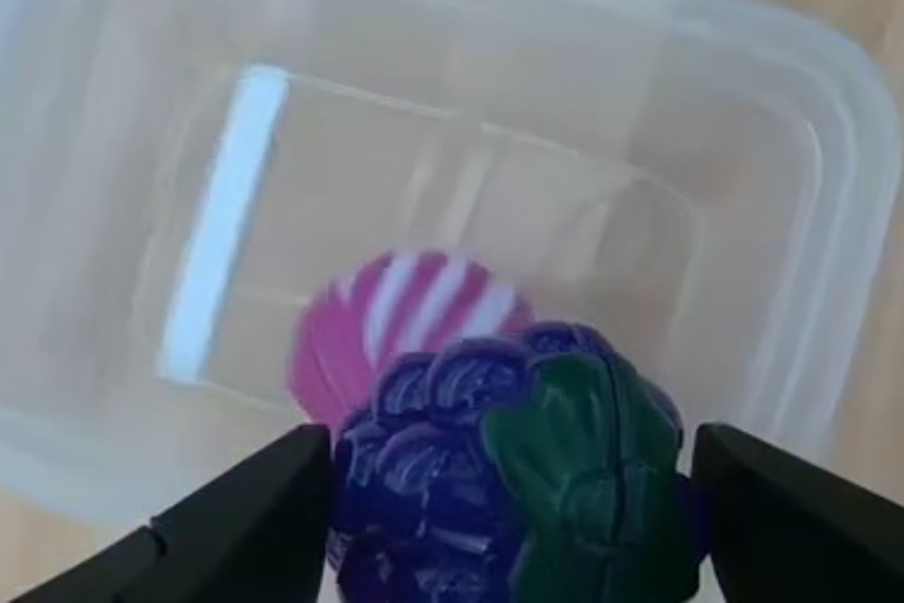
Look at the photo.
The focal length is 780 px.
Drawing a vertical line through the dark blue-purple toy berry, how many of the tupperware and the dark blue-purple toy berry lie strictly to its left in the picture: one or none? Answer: One.
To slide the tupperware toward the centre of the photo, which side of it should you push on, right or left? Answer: Left.
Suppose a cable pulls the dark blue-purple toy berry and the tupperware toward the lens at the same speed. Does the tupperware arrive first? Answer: No.
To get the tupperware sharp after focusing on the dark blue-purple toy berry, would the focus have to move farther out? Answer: Yes.
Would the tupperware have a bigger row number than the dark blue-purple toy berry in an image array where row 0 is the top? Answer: No.
